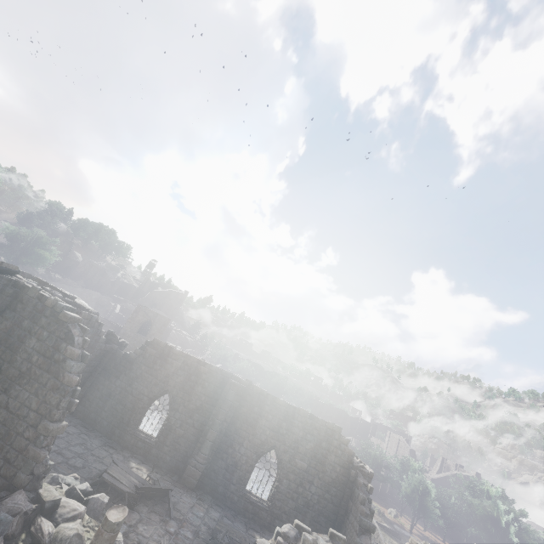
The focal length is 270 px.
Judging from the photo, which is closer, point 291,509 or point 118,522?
point 118,522

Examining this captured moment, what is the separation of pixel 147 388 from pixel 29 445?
977 centimetres

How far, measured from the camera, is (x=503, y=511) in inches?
1681

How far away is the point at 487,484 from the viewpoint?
4759 cm

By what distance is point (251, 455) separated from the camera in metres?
17.8

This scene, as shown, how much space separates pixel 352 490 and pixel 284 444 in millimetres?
4769

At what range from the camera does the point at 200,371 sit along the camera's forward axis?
1970 centimetres

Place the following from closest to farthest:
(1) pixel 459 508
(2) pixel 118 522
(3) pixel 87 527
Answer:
(2) pixel 118 522
(3) pixel 87 527
(1) pixel 459 508

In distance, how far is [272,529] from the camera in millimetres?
16438

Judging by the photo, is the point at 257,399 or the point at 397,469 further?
the point at 397,469

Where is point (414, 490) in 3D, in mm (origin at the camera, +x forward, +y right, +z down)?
(44500, 23293, 35670)

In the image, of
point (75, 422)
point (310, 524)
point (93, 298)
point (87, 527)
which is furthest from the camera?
point (93, 298)

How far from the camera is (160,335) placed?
4603 cm

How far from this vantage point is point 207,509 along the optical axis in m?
15.5

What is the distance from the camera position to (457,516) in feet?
153

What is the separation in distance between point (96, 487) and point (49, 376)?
6107 mm

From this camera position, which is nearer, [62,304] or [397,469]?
[62,304]

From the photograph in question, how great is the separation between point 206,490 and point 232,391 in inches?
235

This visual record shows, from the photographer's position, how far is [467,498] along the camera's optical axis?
45.6 m

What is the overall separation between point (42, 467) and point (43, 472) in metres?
0.21

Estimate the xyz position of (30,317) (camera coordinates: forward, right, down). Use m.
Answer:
(11.60, -10.31, 1.94)

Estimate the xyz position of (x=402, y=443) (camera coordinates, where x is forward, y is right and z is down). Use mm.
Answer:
(71500, 34298, 45023)

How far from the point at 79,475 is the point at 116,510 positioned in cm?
913
